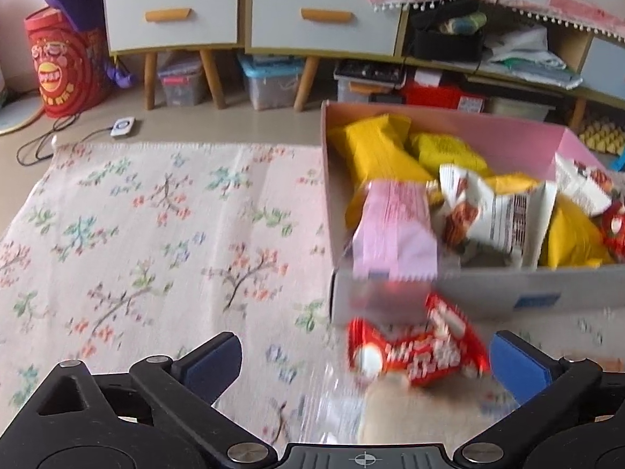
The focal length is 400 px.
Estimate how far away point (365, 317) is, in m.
0.217
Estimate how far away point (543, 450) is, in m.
0.057
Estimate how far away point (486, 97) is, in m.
1.042
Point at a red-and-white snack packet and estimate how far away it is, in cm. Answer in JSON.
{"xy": [429, 351], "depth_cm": 18.8}
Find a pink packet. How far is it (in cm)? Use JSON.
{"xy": [394, 244], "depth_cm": 18.9}
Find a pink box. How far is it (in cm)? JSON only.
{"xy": [510, 145], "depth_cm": 37.2}
